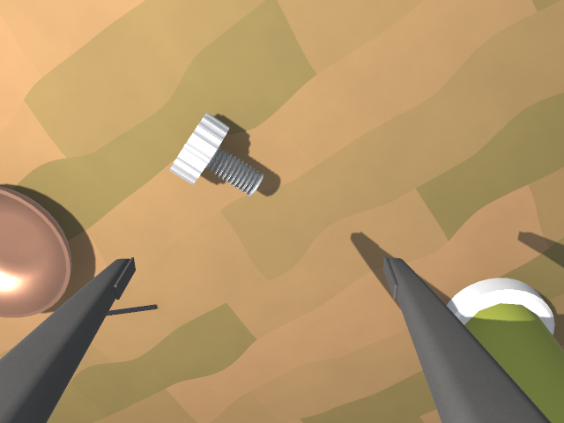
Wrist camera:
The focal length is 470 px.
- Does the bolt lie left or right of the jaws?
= left
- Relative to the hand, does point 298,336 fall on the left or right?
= right
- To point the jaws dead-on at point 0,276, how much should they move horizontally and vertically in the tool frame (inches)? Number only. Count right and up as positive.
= [-9.1, -5.1]
